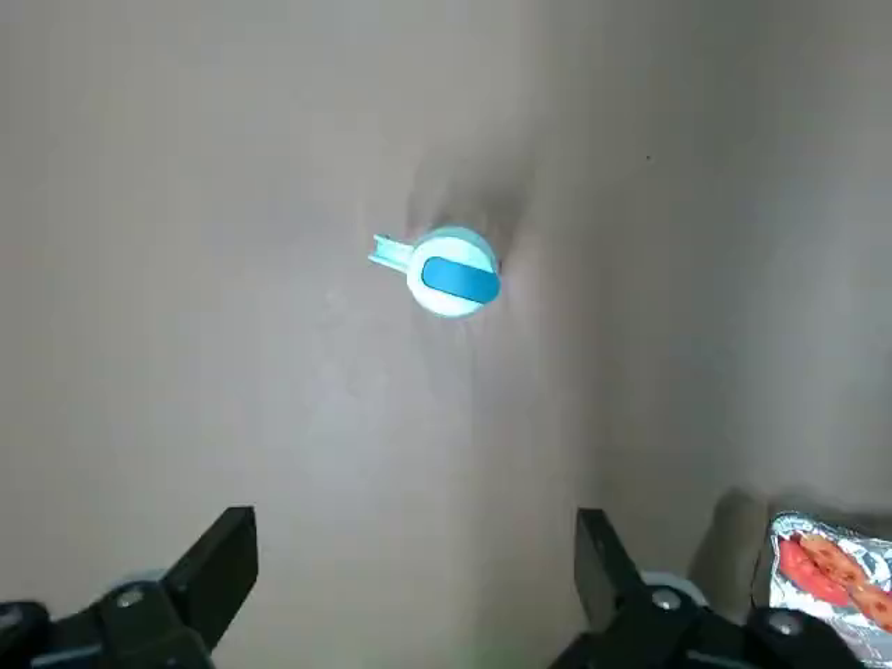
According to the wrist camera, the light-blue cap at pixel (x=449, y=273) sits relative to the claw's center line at 7 cm up.
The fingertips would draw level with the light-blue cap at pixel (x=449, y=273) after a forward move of 22 cm.
